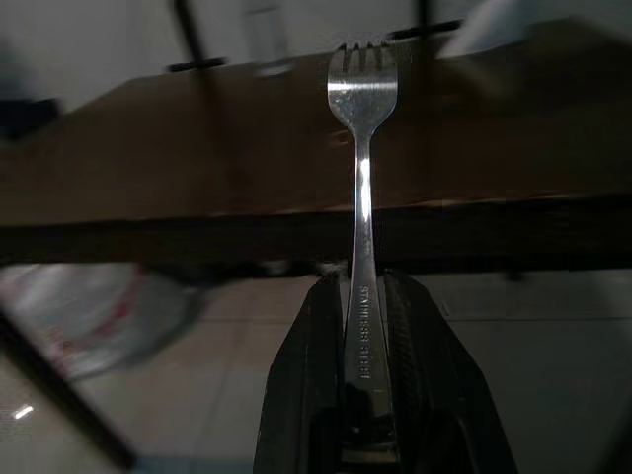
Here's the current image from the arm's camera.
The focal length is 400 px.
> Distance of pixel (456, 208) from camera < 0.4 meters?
Yes
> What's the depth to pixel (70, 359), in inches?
41 inches
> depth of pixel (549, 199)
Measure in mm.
287 millimeters
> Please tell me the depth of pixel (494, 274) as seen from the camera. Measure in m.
1.17 meters
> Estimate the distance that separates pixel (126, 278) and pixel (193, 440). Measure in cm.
45 centimeters
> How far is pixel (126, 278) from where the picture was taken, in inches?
43 inches
